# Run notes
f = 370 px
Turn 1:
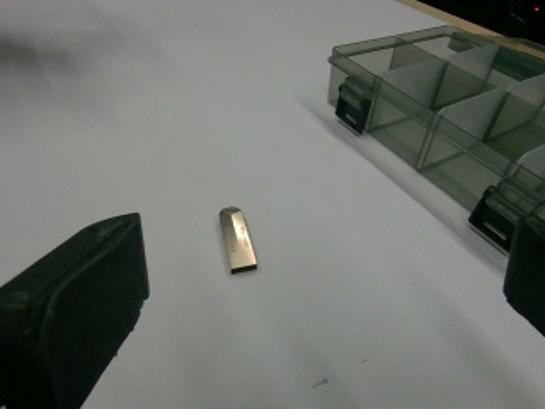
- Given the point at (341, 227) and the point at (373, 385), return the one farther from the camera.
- the point at (341, 227)
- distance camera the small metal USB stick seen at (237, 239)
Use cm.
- about 17.9 centimetres
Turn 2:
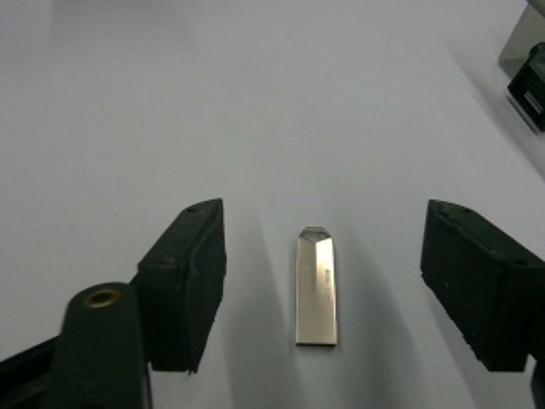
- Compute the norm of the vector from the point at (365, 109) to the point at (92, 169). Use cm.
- about 11.5 centimetres
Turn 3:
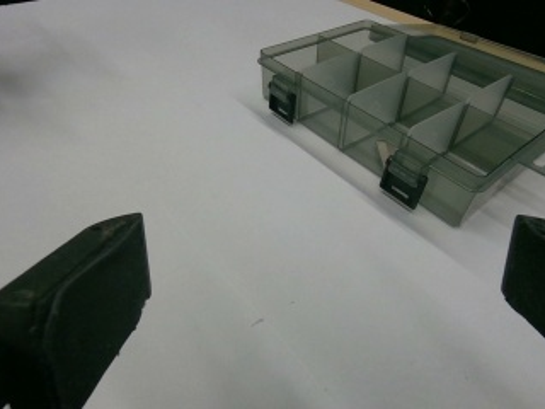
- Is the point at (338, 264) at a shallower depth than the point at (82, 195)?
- yep
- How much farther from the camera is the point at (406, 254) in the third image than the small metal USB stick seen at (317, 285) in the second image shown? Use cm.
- 8.3 centimetres
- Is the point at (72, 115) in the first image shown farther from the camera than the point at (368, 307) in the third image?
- yep
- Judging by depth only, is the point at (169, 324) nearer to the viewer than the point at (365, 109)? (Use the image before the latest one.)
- yep
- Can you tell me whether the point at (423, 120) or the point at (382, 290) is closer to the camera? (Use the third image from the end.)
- the point at (382, 290)
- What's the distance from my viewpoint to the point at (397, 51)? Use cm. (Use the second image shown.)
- about 18.4 centimetres
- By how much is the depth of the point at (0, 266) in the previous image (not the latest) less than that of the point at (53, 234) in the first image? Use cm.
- 5.6 centimetres
